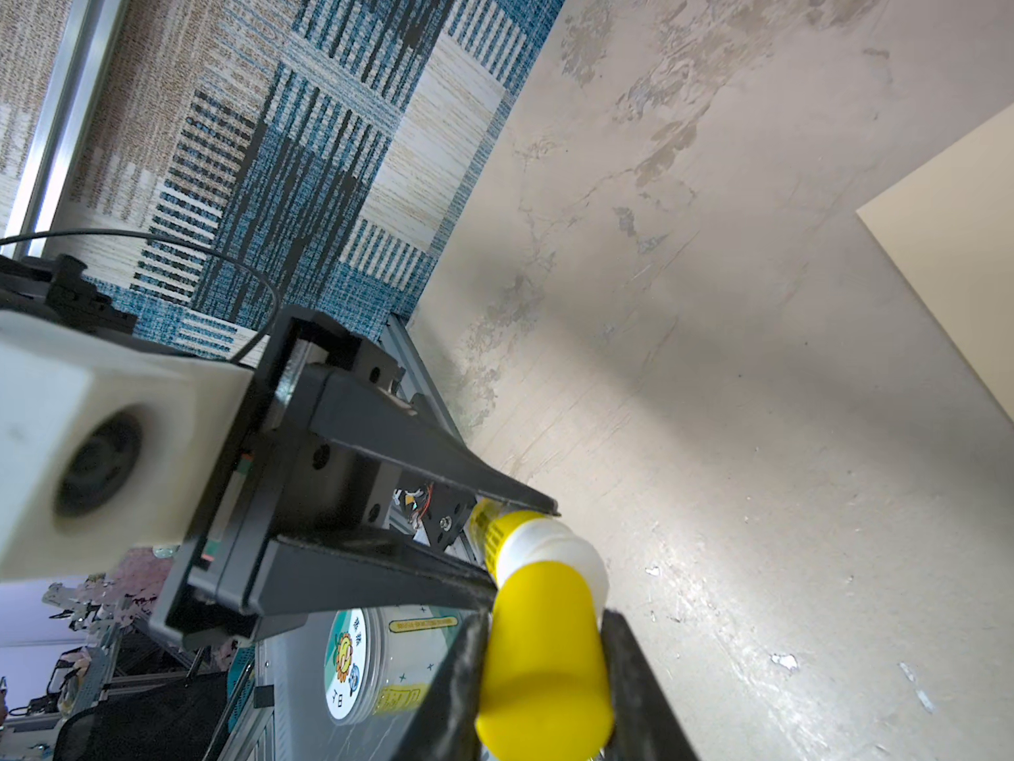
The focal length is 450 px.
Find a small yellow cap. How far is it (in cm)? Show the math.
Location: (545, 718)
Edge pixels: (485, 660), (606, 675)
Size in pixels = sqrt((606 - 485)^2 + (675 - 660)^2) = 122 px
Physical size ≈ 2.2 cm
Depth = focal length * physical size / size in pixels = 450 * 2.2 / 122 = 8.1 cm
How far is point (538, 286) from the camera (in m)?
0.442
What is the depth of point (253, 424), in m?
0.139
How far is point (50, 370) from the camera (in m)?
0.062
